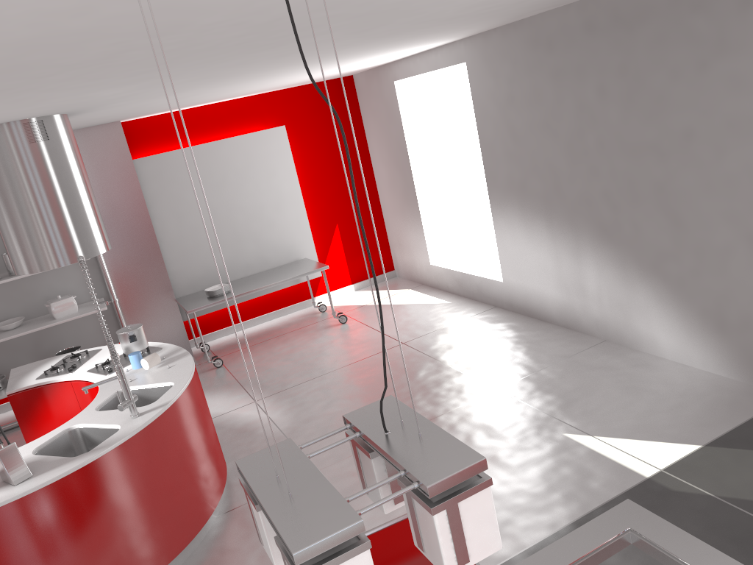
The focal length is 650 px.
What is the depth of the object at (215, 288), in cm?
685.0
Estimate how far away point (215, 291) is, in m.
6.848
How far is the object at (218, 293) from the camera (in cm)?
686.3
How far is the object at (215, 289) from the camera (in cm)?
685.2
